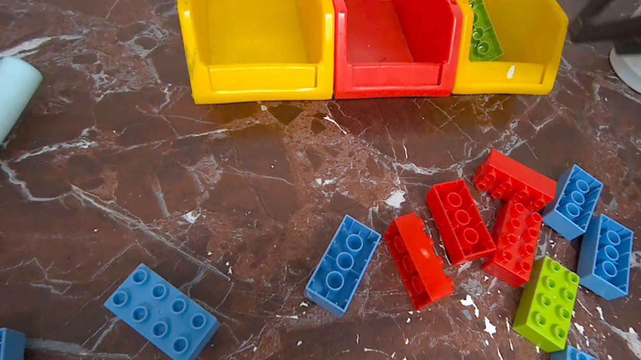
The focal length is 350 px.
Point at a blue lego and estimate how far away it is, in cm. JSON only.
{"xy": [607, 241], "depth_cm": 31.1}
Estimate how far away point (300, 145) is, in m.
0.322
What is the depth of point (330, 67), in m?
0.307
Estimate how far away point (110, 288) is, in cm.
24.2
